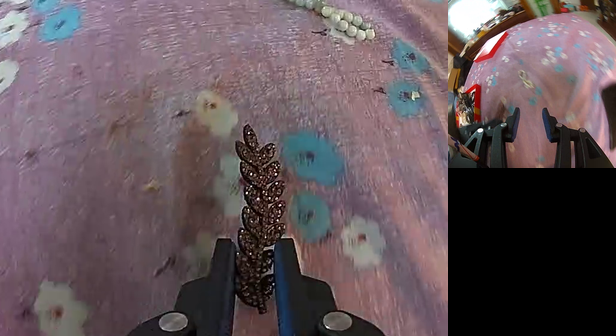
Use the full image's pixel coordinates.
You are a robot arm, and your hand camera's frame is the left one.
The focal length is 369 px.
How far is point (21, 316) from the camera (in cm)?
10.7
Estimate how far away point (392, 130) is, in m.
0.165
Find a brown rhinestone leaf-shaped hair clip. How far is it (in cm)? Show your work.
Location: (259, 198)
Edge pixels: (240, 219), (285, 219)
Span in pixels = 285 - 240 = 45 px
Physical span ≈ 1.7 cm
Distance = focal length × physical span / span in pixels = 369 × 1.7 / 45 = 13.9 cm
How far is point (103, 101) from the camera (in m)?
0.149
